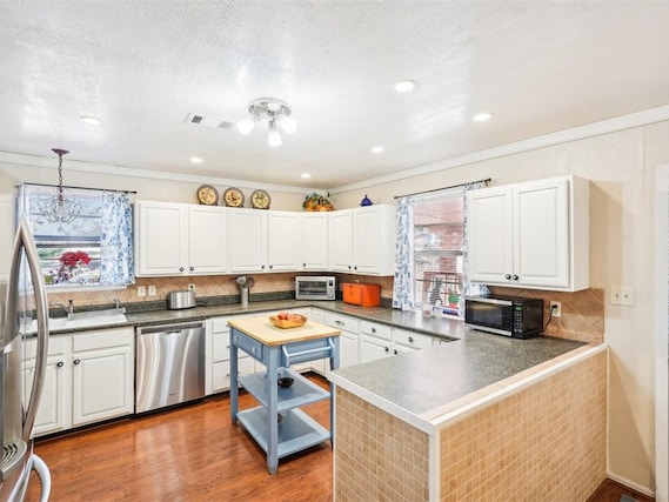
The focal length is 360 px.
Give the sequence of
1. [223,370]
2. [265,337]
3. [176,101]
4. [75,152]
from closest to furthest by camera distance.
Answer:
[176,101]
[265,337]
[75,152]
[223,370]

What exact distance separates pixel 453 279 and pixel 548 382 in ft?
5.65

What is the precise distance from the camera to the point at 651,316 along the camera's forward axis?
2.23 metres

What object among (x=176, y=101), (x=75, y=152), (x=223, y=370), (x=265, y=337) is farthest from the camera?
(x=223, y=370)

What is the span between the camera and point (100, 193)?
3.64 metres

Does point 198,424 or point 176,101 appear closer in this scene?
point 176,101

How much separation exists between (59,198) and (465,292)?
391 cm

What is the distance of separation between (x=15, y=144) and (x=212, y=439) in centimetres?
286

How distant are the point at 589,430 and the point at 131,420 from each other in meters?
3.65

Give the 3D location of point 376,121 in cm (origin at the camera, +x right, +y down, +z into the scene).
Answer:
(29, -89, 246)

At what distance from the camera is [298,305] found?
4.35 meters

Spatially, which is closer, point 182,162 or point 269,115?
point 269,115

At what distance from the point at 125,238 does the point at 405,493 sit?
11.3 feet

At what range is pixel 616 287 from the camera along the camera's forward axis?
7.79 ft

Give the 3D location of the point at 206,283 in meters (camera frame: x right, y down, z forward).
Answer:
(-1.52, 0.39, 4.27)

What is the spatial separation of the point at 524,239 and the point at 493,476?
1.59 m

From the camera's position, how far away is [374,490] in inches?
63.7

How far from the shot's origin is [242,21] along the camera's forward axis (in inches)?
54.7

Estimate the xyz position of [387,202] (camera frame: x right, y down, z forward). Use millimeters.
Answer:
(623, -565, 4188)

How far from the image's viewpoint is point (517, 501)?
5.58ft

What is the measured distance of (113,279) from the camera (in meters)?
3.63

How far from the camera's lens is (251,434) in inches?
114
